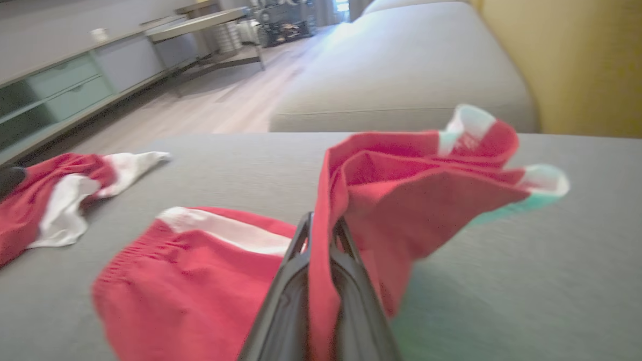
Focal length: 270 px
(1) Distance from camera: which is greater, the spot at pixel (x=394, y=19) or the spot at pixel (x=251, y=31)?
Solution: The spot at pixel (x=251, y=31).
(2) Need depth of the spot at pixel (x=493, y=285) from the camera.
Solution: About 17.5 cm.
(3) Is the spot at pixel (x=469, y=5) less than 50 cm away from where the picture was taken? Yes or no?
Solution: No.
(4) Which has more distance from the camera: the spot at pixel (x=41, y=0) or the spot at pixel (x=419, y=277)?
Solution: The spot at pixel (x=41, y=0).
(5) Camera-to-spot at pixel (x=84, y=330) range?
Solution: About 21.6 cm.
